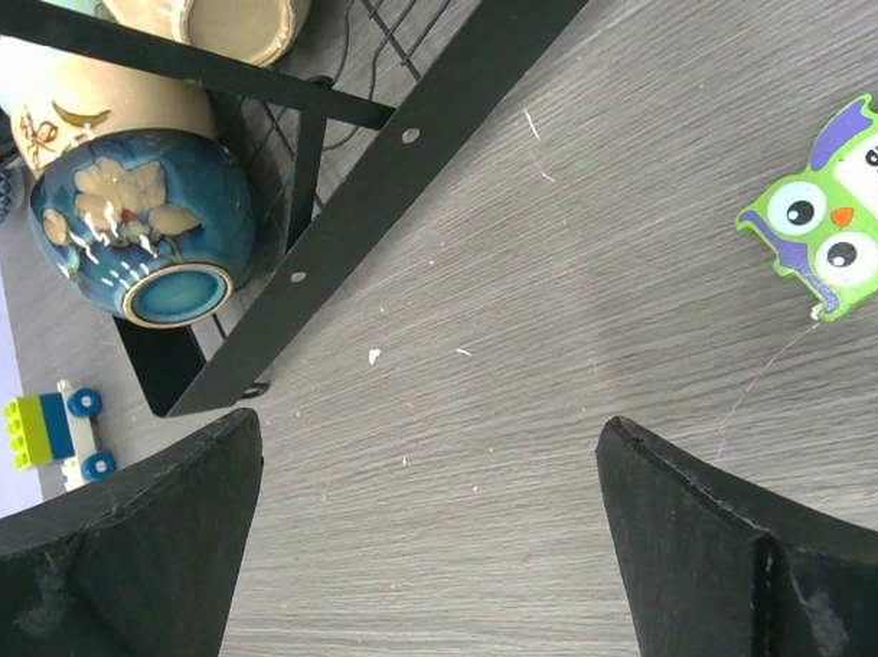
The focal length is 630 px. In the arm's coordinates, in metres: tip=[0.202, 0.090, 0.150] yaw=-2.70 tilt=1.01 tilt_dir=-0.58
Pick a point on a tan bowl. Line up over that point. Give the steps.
Tan bowl: pixel (247, 29)
Where the gripper would land: (652, 378)
Offset right in the image ≈ -0.186 m
Offset up in the image ≈ 0.171 m
Image right, in the arm's axes = (cos(yaw), sin(yaw)) = (cos(-2.70), sin(-2.70)) = (-0.904, -0.427)
Image up, in the arm's axes = (-sin(yaw), cos(yaw)) = (0.427, -0.904)
Move = offset right × image right + offset up × image up = -0.186 × (-0.904, -0.427) + 0.171 × (0.427, -0.904) = (0.241, -0.075) m
Target = tip + move = (0.202, 0.090) + (0.241, -0.075) = (0.443, 0.015) m
Length of the move = √(0.241² + (-0.075)²) = 0.252 m
Lined up before moving (within 0.02 m)? 0.252 ≥ 0.02, so no
